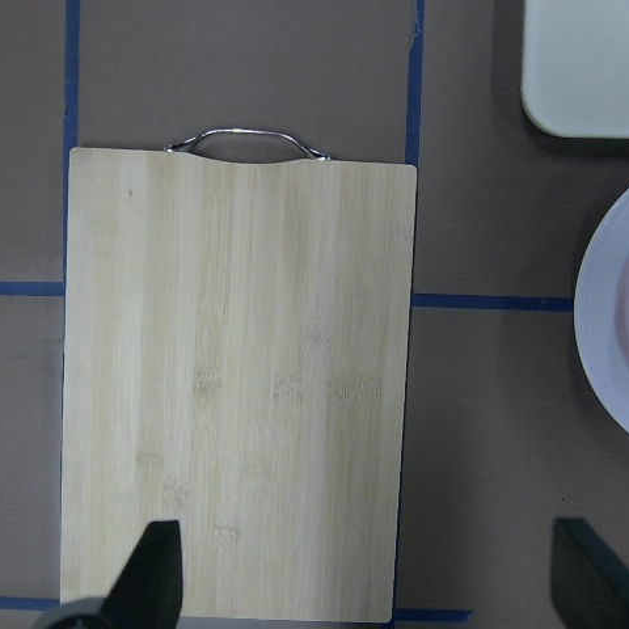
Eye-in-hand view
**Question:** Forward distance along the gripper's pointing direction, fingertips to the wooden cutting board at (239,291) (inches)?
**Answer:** About 10.9 inches.

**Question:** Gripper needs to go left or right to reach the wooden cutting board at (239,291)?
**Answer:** Left.

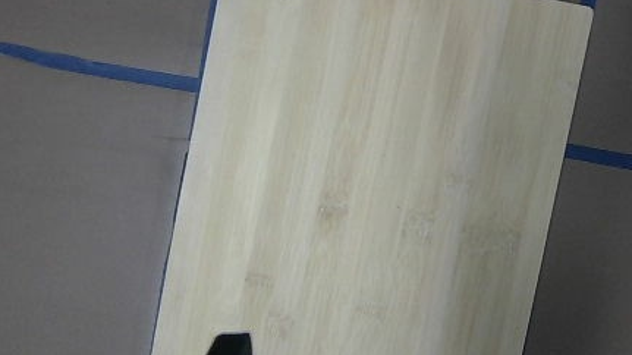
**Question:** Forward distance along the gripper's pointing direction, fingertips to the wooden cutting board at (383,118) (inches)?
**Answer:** About 11.4 inches.

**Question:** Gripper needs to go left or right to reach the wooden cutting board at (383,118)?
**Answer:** Left.

